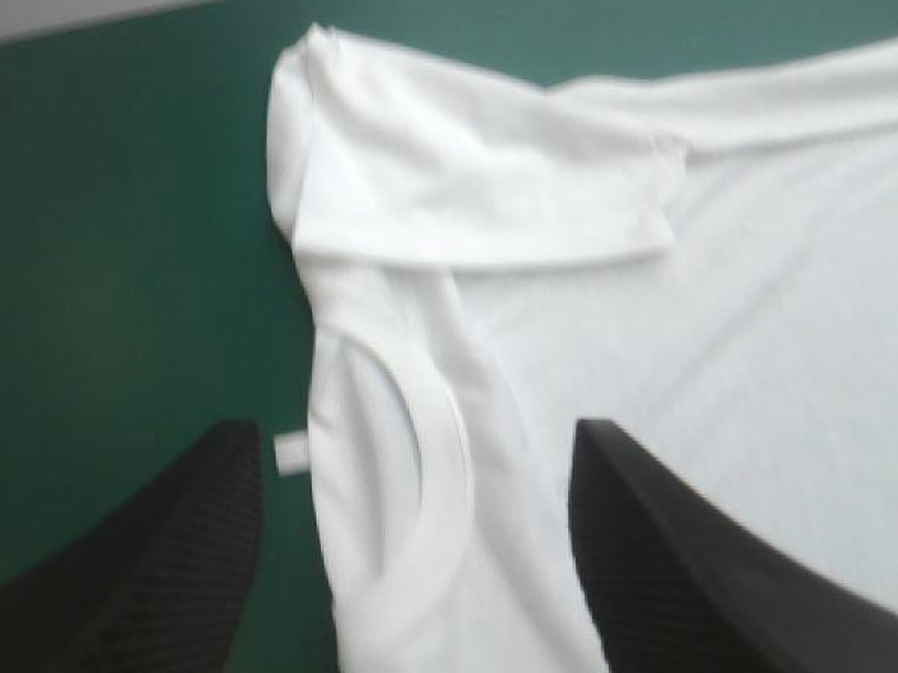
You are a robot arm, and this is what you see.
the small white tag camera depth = 340 millimetres
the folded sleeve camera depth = 374 millimetres
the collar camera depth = 323 millimetres
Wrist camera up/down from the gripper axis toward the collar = down
